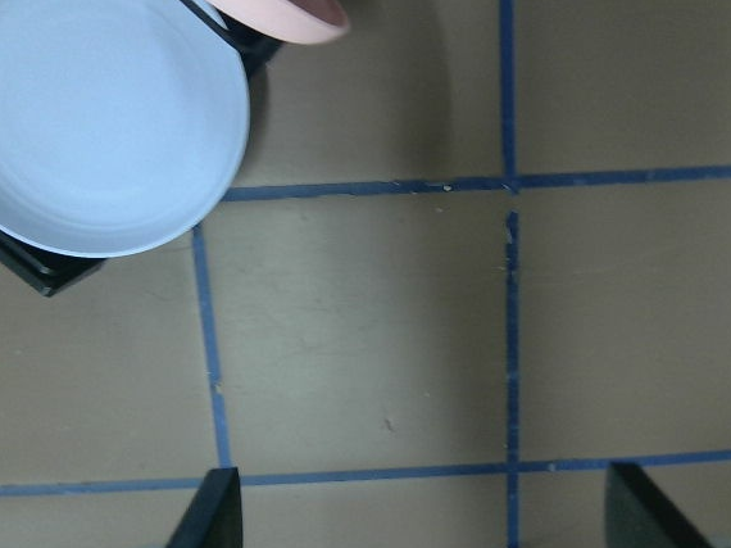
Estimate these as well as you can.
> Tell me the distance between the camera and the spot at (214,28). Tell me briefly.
37.2cm, roughly.
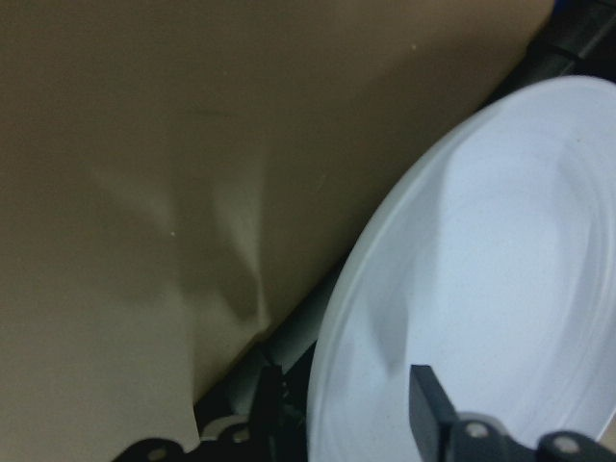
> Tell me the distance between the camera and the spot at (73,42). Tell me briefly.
12.2cm, roughly.
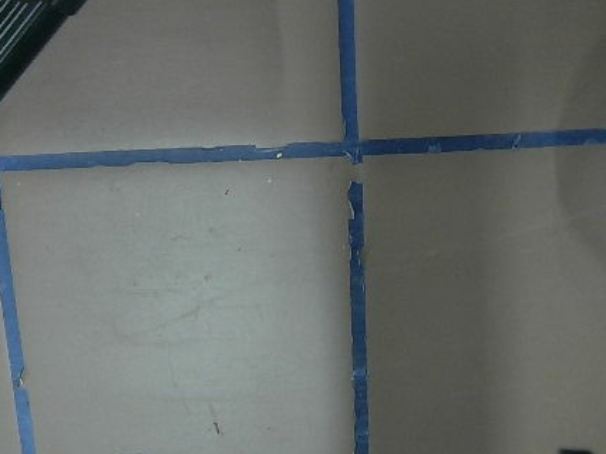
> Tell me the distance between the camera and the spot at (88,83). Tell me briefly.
42.5cm, roughly.
